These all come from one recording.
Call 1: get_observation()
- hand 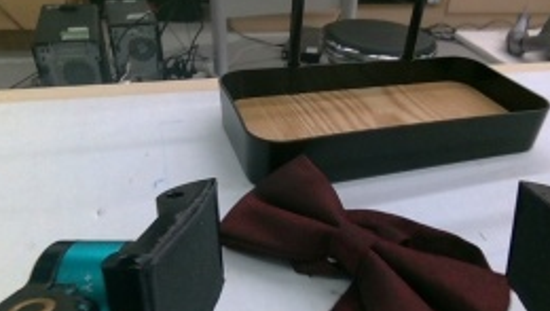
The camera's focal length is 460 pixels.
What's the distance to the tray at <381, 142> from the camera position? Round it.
Roughly 10 inches
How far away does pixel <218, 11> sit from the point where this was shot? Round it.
Roughly 69 inches
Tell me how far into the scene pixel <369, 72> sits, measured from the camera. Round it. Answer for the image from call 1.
Roughly 14 inches
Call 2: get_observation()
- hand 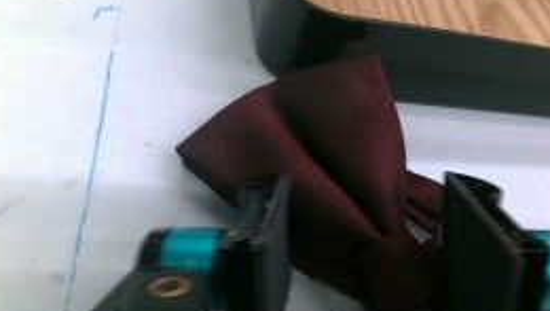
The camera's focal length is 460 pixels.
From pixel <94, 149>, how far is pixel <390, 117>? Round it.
Roughly 3 inches
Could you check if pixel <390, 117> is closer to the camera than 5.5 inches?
Yes
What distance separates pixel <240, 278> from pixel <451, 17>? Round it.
Roughly 6 inches
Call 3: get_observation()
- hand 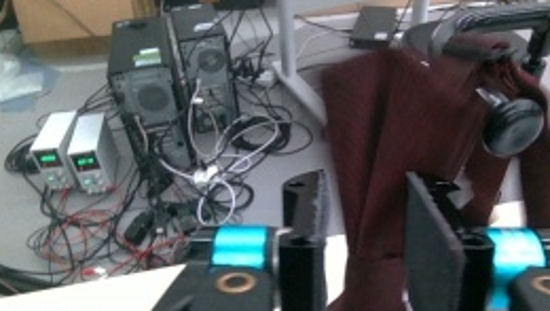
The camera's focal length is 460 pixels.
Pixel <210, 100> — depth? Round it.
Roughly 62 inches
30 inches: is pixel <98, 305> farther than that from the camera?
No
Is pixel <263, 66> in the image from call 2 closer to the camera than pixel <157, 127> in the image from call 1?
Yes
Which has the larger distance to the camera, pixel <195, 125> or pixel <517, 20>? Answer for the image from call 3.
Pixel <195, 125>
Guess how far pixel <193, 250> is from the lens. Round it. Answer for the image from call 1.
Roughly 3 inches
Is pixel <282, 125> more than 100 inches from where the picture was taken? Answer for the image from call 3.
No
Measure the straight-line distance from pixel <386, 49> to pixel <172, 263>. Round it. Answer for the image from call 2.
Roughly 4 inches
